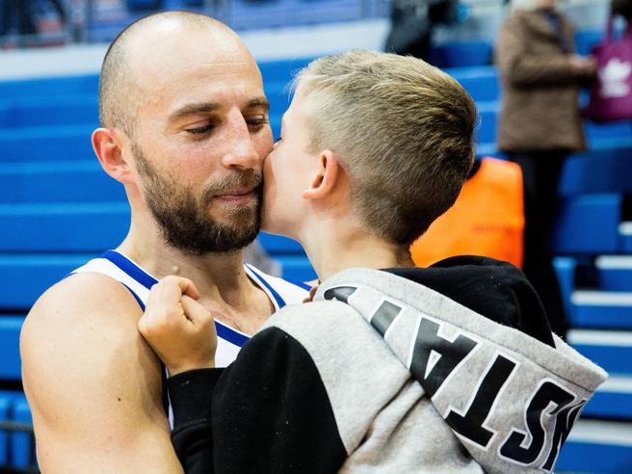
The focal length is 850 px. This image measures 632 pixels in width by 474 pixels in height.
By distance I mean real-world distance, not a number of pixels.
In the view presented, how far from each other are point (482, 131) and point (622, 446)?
2.01 metres

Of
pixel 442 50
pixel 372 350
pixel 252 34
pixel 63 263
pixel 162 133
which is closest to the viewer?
pixel 372 350

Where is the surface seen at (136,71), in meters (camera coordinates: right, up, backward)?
(-0.31, 0.28, -1.44)

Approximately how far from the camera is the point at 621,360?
3782mm

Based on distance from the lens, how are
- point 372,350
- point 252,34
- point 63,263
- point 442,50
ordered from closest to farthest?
1. point 372,350
2. point 63,263
3. point 442,50
4. point 252,34

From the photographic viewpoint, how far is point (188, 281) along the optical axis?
1259 mm

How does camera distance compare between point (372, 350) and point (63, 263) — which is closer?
point (372, 350)

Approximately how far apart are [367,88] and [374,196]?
0.16 metres

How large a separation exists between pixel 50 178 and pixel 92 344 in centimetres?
449

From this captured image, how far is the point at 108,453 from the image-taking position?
1.15 meters

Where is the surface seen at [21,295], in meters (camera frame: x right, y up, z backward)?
(-1.63, -0.32, -4.69)

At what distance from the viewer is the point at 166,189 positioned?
142 centimetres

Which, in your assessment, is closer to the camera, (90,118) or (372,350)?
(372,350)

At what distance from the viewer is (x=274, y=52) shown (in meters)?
6.71

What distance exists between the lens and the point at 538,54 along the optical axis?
3.76 m

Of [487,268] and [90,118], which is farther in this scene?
[90,118]

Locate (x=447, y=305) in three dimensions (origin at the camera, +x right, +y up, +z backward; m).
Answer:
(0.18, -0.09, -1.13)

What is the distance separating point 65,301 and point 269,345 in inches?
14.1

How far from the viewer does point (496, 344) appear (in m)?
1.11

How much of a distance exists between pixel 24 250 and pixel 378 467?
445 cm

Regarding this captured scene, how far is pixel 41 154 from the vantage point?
19.5ft

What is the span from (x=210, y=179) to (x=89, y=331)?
0.33m

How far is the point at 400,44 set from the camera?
16.6 ft
